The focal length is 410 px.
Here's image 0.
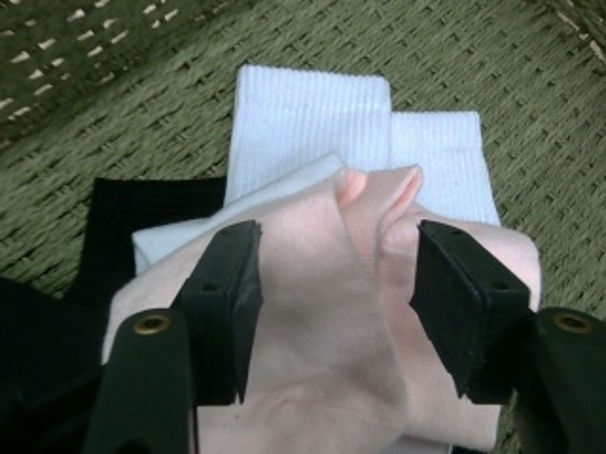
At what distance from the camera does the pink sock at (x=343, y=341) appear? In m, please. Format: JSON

{"value_m": 0.116}

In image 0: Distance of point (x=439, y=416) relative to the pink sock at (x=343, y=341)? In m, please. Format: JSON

{"value_m": 0.040}

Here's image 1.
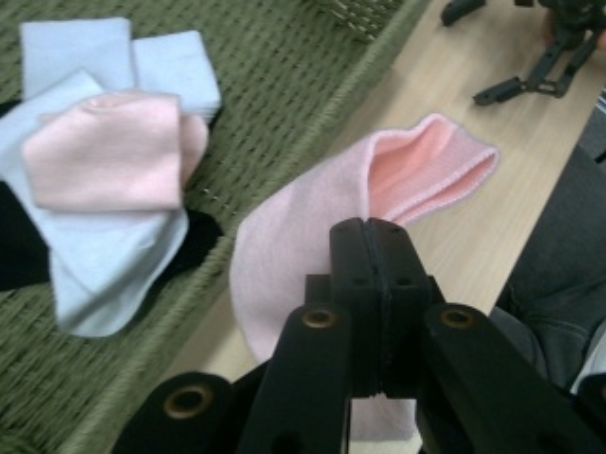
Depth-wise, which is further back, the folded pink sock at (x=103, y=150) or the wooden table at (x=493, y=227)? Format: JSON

{"value": "wooden table"}

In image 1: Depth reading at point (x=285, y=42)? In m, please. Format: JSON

{"value_m": 0.333}

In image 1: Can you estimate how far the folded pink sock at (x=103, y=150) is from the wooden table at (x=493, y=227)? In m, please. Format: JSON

{"value_m": 0.296}

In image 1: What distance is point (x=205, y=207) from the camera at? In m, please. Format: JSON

{"value_m": 0.296}

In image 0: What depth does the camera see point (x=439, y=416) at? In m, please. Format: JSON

{"value_m": 0.124}

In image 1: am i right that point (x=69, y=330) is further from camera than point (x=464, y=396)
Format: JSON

{"value": true}

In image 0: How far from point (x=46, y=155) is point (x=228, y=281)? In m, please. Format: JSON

{"value_m": 0.139}

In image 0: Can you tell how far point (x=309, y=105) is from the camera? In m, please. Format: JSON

{"value_m": 0.184}

